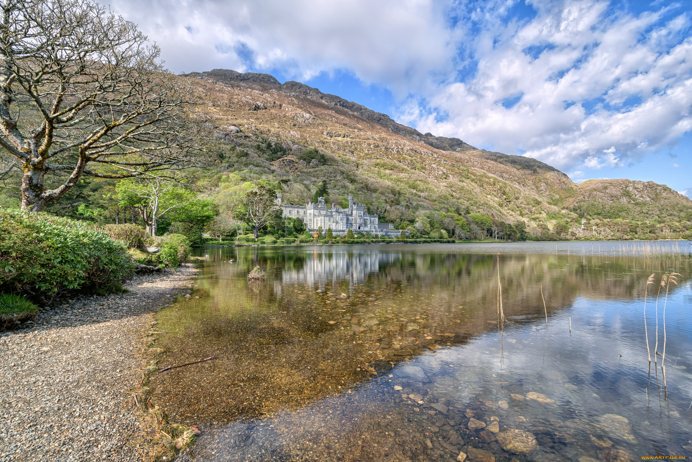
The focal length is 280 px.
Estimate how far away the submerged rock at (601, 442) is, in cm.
368.8
